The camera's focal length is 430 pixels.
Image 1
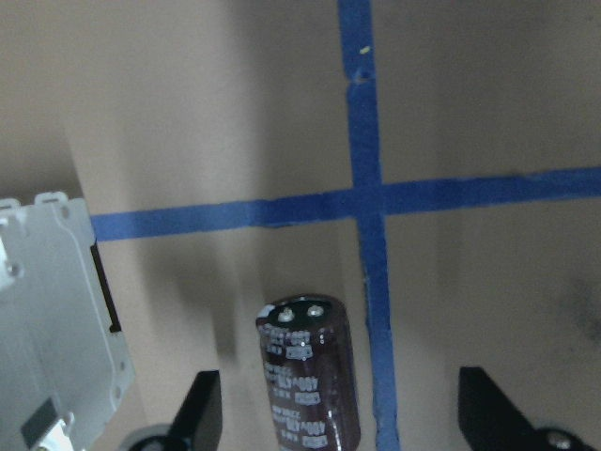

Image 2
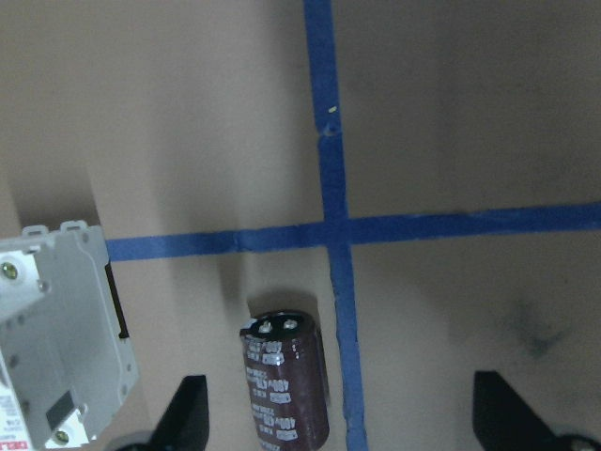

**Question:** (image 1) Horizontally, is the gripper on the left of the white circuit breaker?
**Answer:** no

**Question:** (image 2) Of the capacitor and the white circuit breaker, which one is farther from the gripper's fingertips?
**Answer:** the white circuit breaker

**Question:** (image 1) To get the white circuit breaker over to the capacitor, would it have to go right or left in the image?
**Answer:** right

